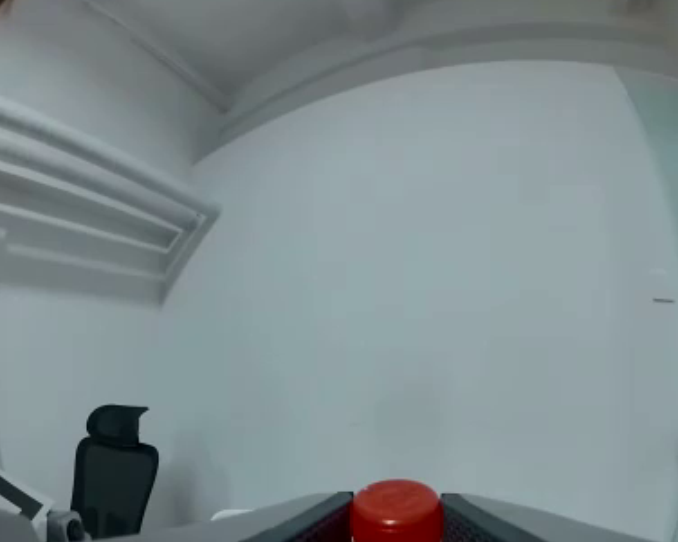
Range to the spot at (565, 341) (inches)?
23.8 in
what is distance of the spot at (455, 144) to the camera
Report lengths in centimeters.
96.9 cm
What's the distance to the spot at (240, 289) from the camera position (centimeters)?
123.7 cm
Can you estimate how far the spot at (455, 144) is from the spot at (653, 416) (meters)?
1.149 m
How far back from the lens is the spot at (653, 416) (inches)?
15.4 in
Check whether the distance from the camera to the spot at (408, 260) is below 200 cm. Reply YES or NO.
YES
